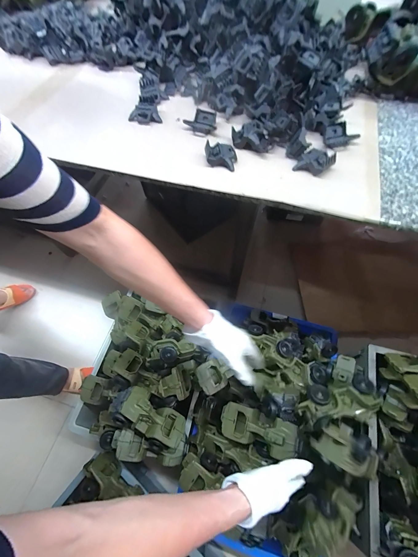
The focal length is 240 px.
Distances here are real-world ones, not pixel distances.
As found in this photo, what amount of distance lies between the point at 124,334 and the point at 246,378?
1.360 ft

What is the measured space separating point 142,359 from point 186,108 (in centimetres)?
62.5

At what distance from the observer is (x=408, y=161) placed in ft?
1.40

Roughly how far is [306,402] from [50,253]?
1269 millimetres

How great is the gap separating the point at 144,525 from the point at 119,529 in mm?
26

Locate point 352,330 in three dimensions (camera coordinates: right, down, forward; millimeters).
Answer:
(585, 211, 977)

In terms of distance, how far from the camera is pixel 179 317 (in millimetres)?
379

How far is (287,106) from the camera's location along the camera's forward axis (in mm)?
447

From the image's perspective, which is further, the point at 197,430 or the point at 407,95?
the point at 197,430

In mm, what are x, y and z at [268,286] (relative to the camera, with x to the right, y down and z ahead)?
(276, 38, 1113)

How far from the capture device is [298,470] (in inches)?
14.92

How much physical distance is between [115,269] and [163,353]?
35.6 cm

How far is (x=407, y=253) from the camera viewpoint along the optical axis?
1.10 metres

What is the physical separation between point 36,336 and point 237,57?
3.833 feet

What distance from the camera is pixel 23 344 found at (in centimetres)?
98.4

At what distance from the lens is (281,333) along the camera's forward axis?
77.4 centimetres

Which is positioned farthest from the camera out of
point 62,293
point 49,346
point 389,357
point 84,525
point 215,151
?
point 62,293

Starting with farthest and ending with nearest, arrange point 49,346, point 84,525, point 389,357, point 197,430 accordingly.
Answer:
point 49,346 > point 197,430 > point 389,357 > point 84,525

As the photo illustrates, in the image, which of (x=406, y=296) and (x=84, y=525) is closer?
(x=84, y=525)

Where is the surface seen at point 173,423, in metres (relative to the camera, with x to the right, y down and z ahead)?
(-0.090, 0.369, 0.610)

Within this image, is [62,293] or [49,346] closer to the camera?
[49,346]

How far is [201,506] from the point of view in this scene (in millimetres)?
302

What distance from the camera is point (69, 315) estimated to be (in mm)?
1059
